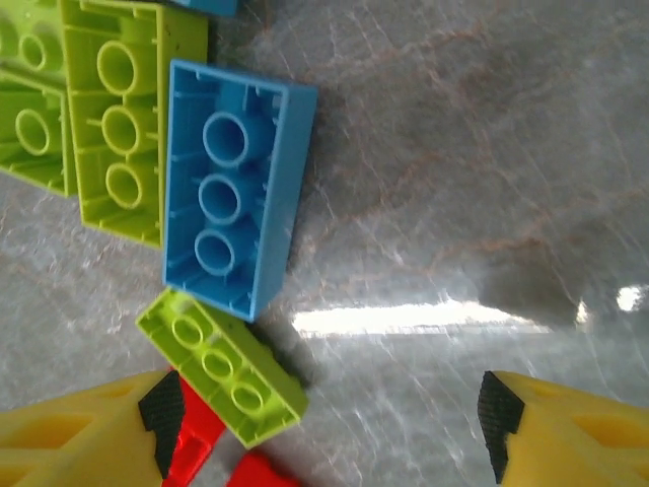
Prompt: Which way should the gripper move sideways to line up with the lime green brick at (37,156), left or right? Format: JSON
Response: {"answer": "left"}

Prompt: To get to the lime green lego at (208,344), must the lime green brick at (37,156) move right or left in the picture? Format: JSON
Response: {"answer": "right"}

Prompt: vertically in the picture, does the lime green brick at (37,156) go down or up to reach the lime green lego at (208,344)? Format: JSON
Response: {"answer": "down"}

